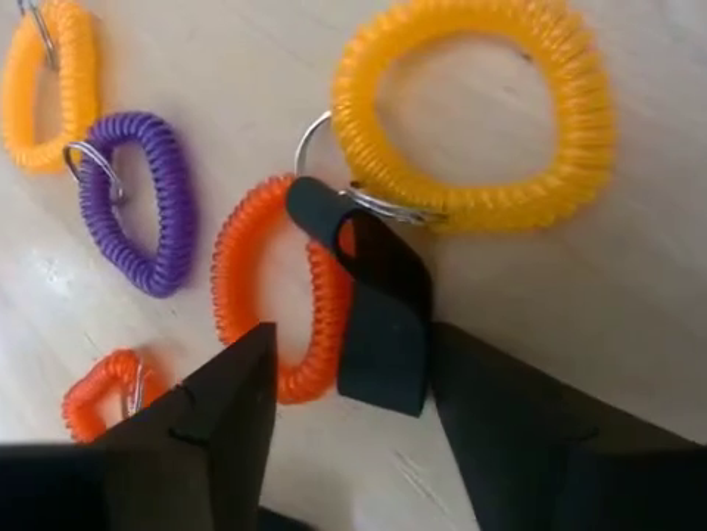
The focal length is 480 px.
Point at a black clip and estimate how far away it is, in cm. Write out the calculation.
Location: (382, 373)
Edges: (345, 197), (407, 414)
Span in the image = √((407 - 345)² + (414 - 197)²) = 226 px
Real span ≈ 4.6 cm
Distance = focal length × real span / span in the image = 480 × 4.6 / 226 = 9.8 cm
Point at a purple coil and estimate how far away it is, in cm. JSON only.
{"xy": [156, 273], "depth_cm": 12.8}
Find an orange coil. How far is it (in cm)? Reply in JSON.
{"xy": [307, 378], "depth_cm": 10.3}
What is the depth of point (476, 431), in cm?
8.4
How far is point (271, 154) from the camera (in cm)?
11.1
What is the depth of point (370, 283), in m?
0.09
